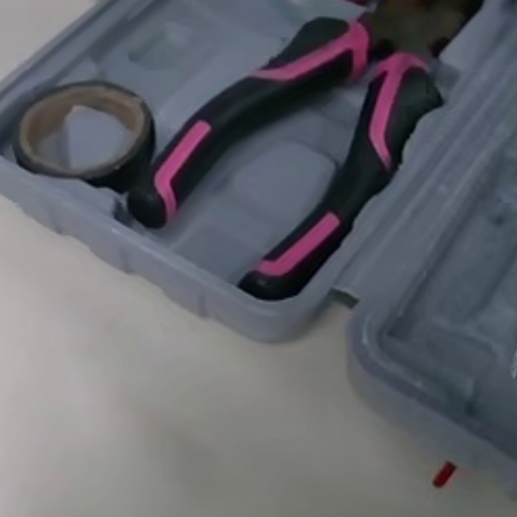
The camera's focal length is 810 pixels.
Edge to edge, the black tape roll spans 0.043 m.
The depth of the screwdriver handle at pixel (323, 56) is 0.254 m.
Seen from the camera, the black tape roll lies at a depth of 0.258 m.
